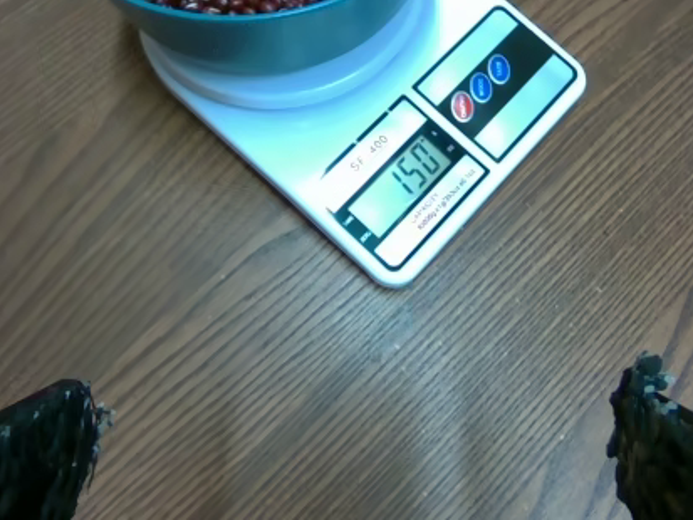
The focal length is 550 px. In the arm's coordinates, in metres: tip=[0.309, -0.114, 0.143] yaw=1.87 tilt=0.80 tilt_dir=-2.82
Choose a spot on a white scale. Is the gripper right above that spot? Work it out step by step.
White scale: pixel (386, 135)
Spot straight below the gripper: (365, 413)
Offset right in the image ≈ 0.009 m
Offset up in the image ≈ 0.124 m
Image right, in the arm's axes = (cos(yaw), sin(yaw)) = (cos(1.87), sin(1.87)) = (-0.295, 0.956)
Image up, in the arm's axes = (-sin(yaw), cos(yaw)) = (-0.956, -0.295)
Move = offset right * image right + offset up * image up = 0.009 * (-0.295, 0.956) + 0.124 * (-0.956, -0.295) = (-0.121, -0.028) m
Target = tip + move = (0.309, -0.114) + (-0.121, -0.028) = (0.188, -0.142) m
Distance to move = sqrt((-0.121)^2 + (-0.028)^2) = 0.124 m
Lined up (within 0.02 m)? 0.124 >= 0.02, so no
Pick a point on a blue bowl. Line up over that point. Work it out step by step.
Blue bowl: pixel (279, 42)
Spot straight below the gripper: (365, 413)
Offset right in the image ≈ -0.031 m
Offset up in the image ≈ 0.129 m
Image right, in the arm's axes = (cos(yaw), sin(yaw)) = (cos(1.87), sin(1.87)) = (-0.295, 0.956)
Image up, in the arm's axes = (-sin(yaw), cos(yaw)) = (-0.956, -0.295)
Move = offset right * image right + offset up * image up = -0.031 * (-0.295, 0.956) + 0.129 * (-0.956, -0.295) = (-0.114, -0.068) m
Target = tip + move = (0.309, -0.114) + (-0.114, -0.068) = (0.195, -0.182) m
Distance to move = sqrt((-0.114)^2 + (-0.068)^2) = 0.133 m
Lined up already (within 0.02 m)? 0.133 >= 0.02, so no
